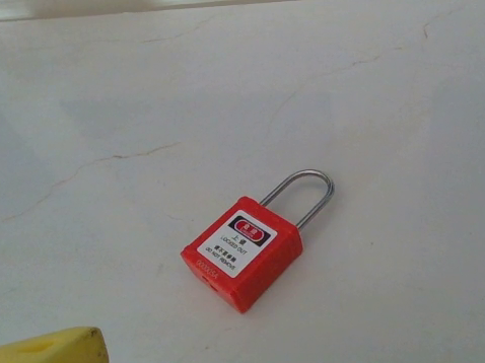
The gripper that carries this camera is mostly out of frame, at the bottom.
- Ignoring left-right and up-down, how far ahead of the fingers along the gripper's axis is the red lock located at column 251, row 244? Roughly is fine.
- 9 cm in the pointing direction.
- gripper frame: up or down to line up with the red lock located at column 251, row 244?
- The gripper should go down.
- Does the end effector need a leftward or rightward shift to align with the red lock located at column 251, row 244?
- Left.
